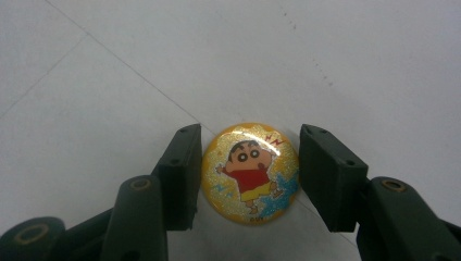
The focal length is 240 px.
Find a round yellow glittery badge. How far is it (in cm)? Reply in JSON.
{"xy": [250, 166], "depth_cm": 8.8}
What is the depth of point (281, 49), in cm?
12.3
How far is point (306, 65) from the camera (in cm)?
12.1
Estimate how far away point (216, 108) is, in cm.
11.6
